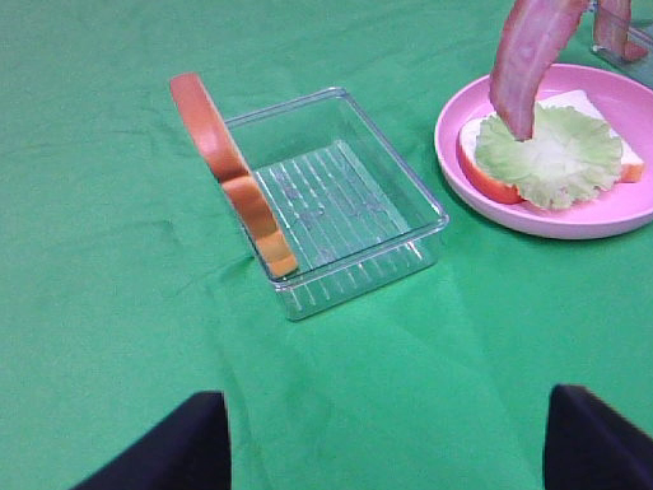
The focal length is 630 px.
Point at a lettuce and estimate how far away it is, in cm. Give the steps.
Location: (558, 168)
Edge pixels: (475, 152), (620, 162)
Size in the image = sqrt((620 - 475)^2 + (162 - 152)^2) = 145 px
Real size ≈ 11.4 cm
Depth = focal length * real size / size in the image = 630 * 11.4 / 145 = 49.5 cm
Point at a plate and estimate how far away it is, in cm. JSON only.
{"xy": [648, 122], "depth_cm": 54.9}
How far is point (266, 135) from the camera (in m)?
0.543
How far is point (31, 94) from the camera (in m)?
0.650
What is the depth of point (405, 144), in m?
0.571
